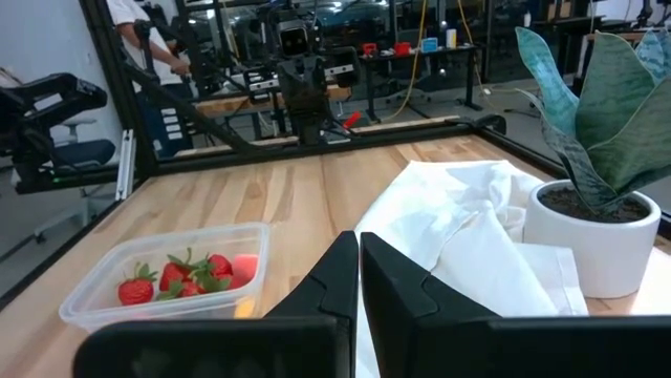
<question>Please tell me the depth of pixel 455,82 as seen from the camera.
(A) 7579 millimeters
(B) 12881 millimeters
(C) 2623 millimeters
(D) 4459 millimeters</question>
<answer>D</answer>
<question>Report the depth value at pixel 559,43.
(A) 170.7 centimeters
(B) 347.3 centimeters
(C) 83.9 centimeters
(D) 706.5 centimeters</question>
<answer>B</answer>
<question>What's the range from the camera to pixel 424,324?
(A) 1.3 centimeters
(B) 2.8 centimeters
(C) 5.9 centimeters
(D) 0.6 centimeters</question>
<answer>C</answer>
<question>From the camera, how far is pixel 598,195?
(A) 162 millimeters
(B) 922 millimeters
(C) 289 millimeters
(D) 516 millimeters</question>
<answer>C</answer>
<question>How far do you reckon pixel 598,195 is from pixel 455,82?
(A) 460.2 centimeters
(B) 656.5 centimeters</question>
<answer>A</answer>
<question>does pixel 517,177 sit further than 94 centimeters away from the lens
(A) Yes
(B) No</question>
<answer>B</answer>
